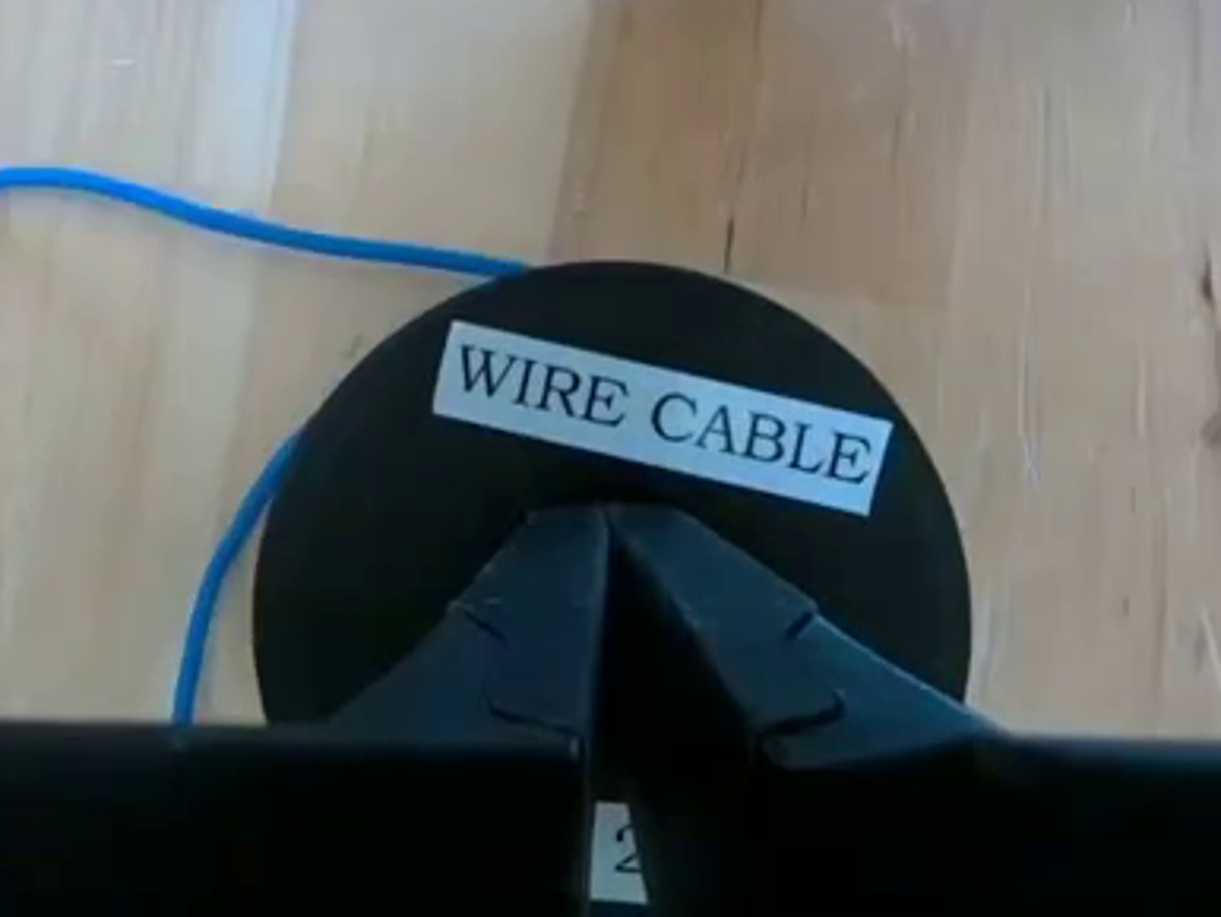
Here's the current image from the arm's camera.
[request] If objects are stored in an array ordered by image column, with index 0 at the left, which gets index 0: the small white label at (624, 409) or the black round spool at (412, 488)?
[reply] The black round spool
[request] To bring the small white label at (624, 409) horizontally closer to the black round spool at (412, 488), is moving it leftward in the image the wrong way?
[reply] No
